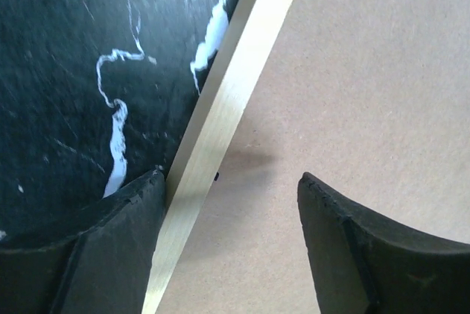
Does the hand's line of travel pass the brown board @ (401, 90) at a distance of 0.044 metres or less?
nope
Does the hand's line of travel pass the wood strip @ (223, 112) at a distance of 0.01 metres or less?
nope
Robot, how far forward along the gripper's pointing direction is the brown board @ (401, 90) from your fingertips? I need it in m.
0.057 metres
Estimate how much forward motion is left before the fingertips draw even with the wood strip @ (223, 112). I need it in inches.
0.6 inches
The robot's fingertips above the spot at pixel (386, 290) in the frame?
yep
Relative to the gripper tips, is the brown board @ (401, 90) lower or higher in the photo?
higher
